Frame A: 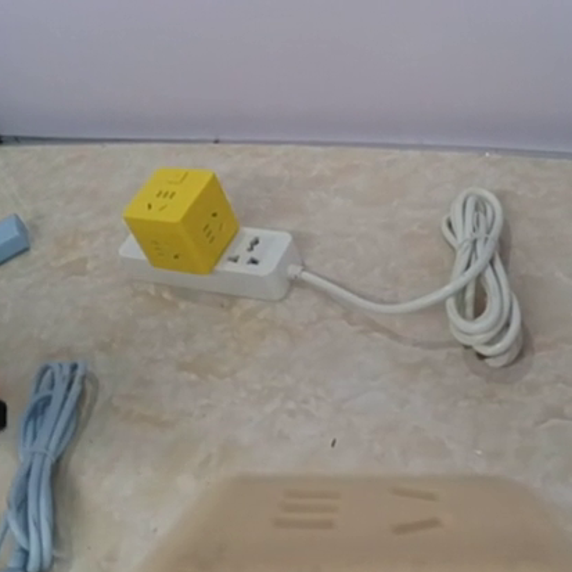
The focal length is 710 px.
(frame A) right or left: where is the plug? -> left
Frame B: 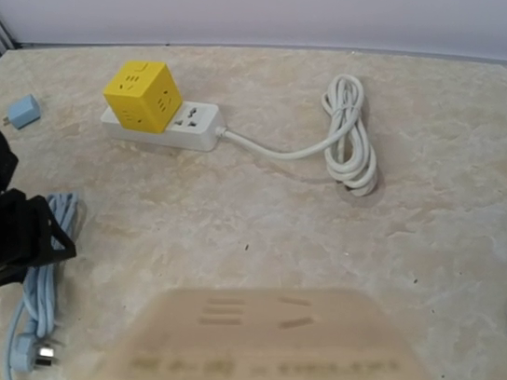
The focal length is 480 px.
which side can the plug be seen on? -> left
